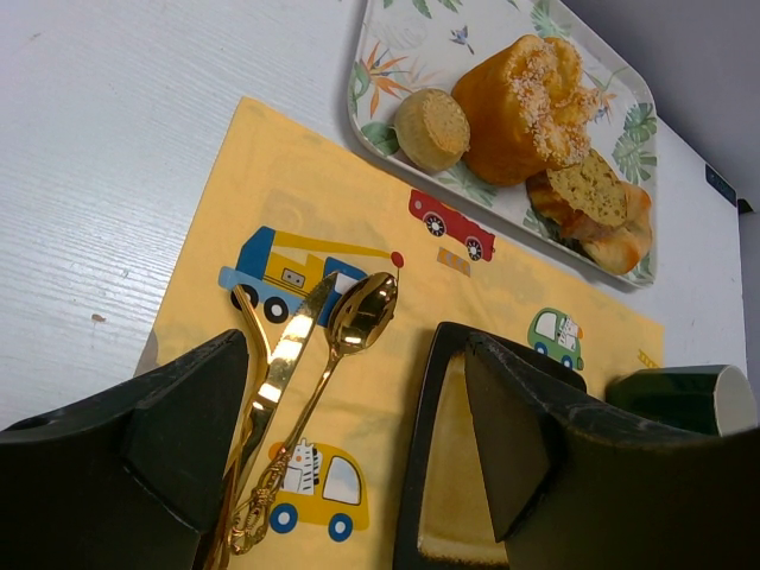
Which way should the camera pan to bring the green mug to the centre of the view, right or left?
right
If you kept only the pixel columns with index below width / 2, would the green mug still be visible?
no
